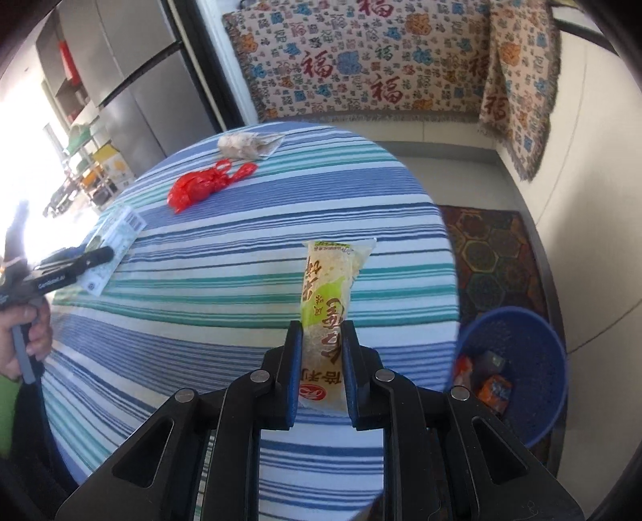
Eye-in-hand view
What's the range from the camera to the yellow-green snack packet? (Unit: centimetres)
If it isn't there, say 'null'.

Approximately 12 centimeters.

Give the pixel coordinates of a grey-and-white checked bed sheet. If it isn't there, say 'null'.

null

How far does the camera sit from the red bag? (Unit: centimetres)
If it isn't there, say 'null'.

Approximately 28 centimeters.

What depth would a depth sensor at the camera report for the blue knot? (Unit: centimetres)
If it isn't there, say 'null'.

null

